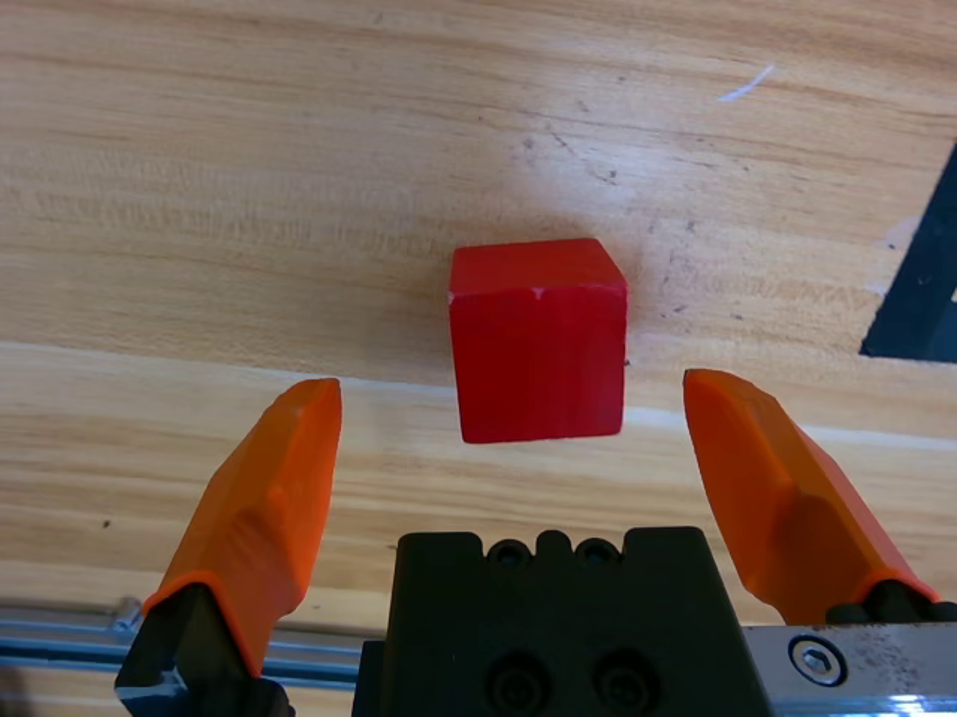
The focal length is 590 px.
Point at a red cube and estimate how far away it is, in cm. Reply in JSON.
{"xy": [540, 306], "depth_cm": 13.0}
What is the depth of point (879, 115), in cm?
15.1
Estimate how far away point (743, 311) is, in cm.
17.5
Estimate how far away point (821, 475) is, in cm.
9.7
